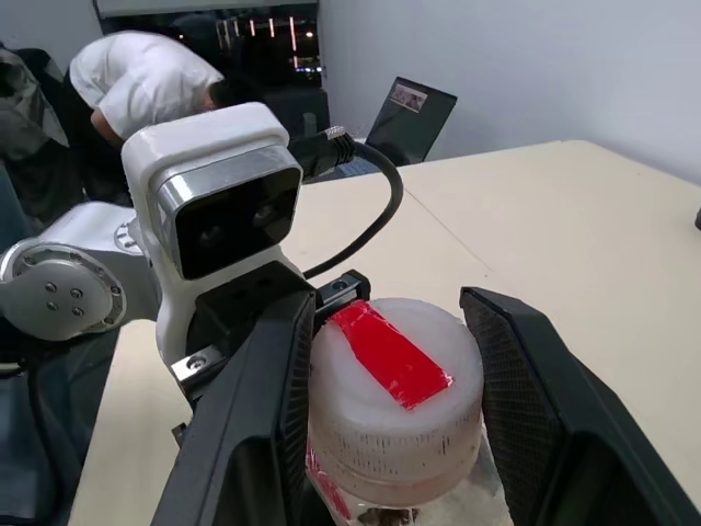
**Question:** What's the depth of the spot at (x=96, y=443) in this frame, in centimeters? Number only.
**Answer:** 29.7

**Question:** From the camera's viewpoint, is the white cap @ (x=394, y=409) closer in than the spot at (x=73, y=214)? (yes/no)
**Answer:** yes

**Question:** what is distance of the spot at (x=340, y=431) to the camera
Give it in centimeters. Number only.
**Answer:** 8.4

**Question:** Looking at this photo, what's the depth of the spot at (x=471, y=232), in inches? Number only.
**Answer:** 20.4

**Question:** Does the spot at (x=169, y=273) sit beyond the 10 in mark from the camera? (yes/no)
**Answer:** no

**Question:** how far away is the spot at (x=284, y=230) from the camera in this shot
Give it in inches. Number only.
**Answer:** 5.7

